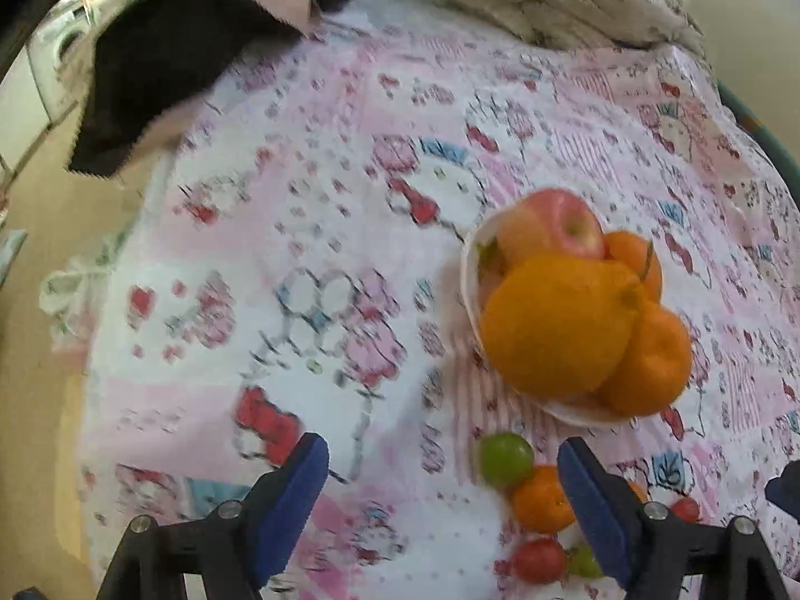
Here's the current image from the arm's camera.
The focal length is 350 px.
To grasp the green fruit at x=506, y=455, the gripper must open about 3.2 cm.
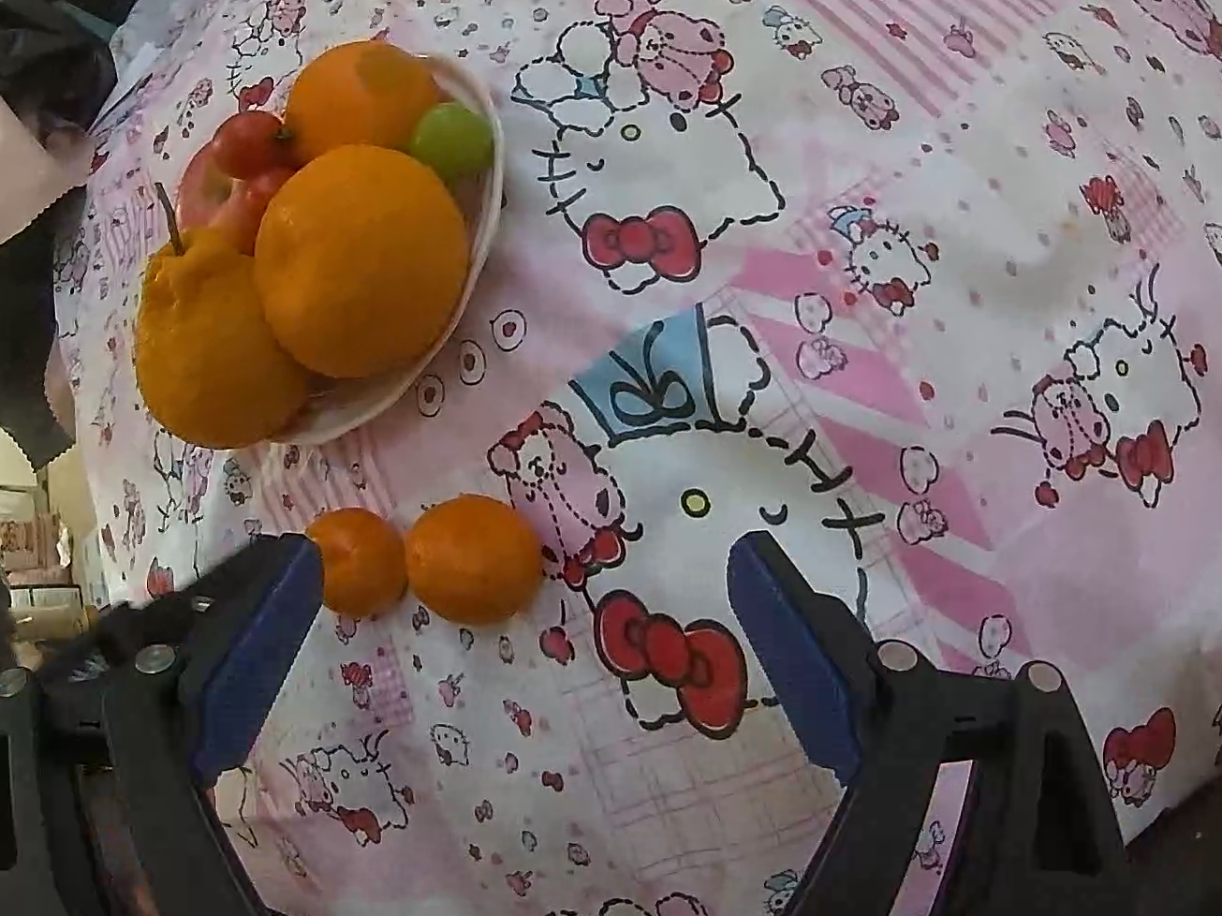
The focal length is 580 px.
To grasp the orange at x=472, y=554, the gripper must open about 4.3 cm.
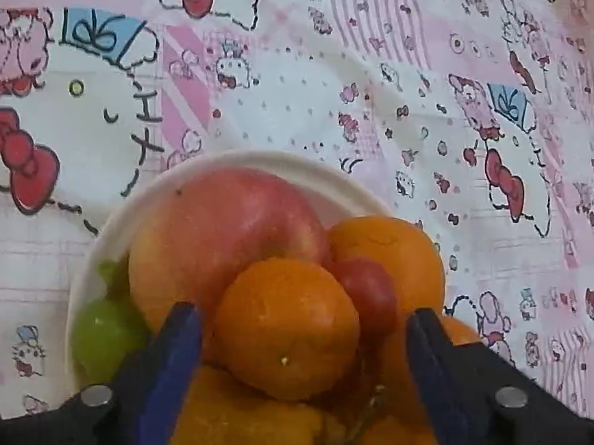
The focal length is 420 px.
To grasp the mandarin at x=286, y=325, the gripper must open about 4.4 cm.
